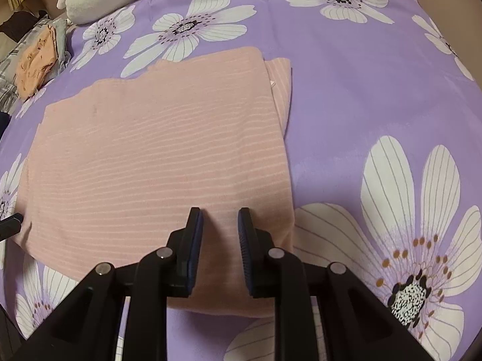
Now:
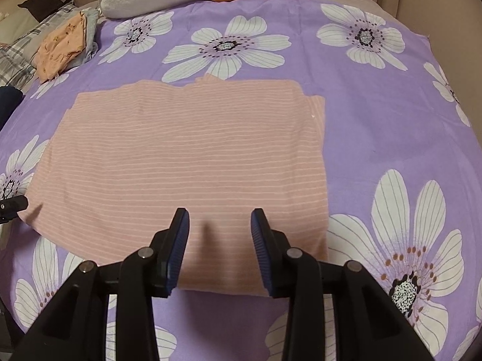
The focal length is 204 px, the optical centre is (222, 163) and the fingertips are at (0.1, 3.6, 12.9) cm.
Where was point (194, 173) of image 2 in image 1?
[134, 172]
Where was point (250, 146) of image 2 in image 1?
[192, 131]
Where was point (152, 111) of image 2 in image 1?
[104, 110]
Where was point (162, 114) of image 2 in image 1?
[113, 112]
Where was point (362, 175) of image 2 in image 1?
[345, 148]
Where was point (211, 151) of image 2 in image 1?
[152, 143]
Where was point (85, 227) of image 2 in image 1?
[52, 239]
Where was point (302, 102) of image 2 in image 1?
[260, 69]
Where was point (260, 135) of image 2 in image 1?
[204, 117]
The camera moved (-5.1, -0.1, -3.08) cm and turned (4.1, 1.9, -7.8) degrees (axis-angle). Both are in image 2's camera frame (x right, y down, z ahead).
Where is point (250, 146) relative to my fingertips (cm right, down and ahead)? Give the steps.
In image 1: (192, 131)
Lens distortion: small
Without the rotation = (192, 131) rotated by (-4.1, -1.9, 7.8) degrees = (189, 141)
Disparity in x = 189 − 250 = -61 px
Pixels from centre = 189 − 222 = -33 px
Depth = (focal length × move right − pixels from centre × move ahead) ÷ disparity = (204 × (-5.1) − (-33) × (-3.08)) ÷ (-61) = (-1040.4 − 101.64) ÷ (-61) = -1142.04 ÷ (-61) = 18.7 cm
Right of the camera = (x − centre x) × depth ÷ focal length = (250 − 222) × 18.7 ÷ 204 = 2.6 cm
Down from the camera = (y − centre y) × depth ÷ focal length = (146 − 163) × 18.7 ÷ 204 = -1.6 cm
From the fingertips = (right, down, depth) − fingertips = (2.6, -1.6, 18.7) − (0.1, 3.6, 12.9) = (2.5, -5.2, 5.8) cm
Would the fingertips close on that exact spot? no
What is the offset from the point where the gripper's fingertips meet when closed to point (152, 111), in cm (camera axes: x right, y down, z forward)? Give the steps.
In image 1: (104, 110)
Lens distortion: too large to triangulate
Estimated depth ≈ 24.0 cm
Right of the camera ≈ -8.8 cm
Down from the camera ≈ -6.5 cm
From the fingertips = (right, down, depth) − fingertips = (-8.8, -6.5, 24.0) − (0.1, 3.6, 12.9) = (-8.9, -10.1, 11.1) cm
Would the fingertips close on that exact spot? no
